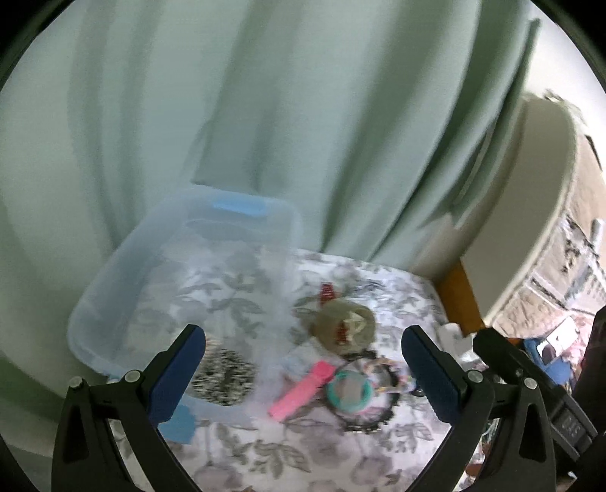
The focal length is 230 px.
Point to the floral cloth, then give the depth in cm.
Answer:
(303, 454), 22.3 cm

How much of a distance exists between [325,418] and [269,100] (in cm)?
48.0

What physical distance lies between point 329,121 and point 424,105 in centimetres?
15.5

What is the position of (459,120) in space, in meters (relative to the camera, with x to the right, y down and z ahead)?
(0.261, -0.228, 0.266)

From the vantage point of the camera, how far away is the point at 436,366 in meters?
0.07

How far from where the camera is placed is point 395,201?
39.1 centimetres

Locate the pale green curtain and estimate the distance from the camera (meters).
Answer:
(303,114), 0.316 meters

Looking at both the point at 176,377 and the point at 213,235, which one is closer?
the point at 176,377

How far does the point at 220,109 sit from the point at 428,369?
408mm

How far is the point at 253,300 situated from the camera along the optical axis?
0.39m

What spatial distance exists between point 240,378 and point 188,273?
0.714ft

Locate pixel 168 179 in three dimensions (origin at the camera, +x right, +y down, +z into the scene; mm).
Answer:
(-242, -146, 359)

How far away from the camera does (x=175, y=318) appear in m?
0.33

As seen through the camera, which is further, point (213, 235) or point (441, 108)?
point (213, 235)

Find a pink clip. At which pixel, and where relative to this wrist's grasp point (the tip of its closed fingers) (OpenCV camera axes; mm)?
(303,390), offset (4, 139, 144)

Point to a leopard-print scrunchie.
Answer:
(224, 377)

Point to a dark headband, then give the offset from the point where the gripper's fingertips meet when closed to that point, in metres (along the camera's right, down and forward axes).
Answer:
[379,416], offset (0.118, 0.201, 0.146)

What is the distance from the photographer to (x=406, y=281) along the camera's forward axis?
51.6 centimetres

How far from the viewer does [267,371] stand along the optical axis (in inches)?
12.03

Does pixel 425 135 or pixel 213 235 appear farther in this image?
pixel 213 235

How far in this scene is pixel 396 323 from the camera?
41.8cm

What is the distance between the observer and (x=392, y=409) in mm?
287

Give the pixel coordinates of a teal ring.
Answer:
(350,390)
